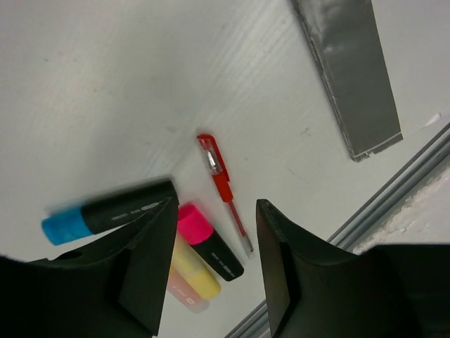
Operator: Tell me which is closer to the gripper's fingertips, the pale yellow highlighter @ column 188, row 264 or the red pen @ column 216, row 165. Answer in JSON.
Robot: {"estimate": "red pen"}
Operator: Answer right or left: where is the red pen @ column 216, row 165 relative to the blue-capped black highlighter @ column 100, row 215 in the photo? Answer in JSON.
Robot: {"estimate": "right"}
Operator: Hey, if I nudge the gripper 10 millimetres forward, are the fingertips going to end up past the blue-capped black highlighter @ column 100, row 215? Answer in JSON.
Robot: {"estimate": false}
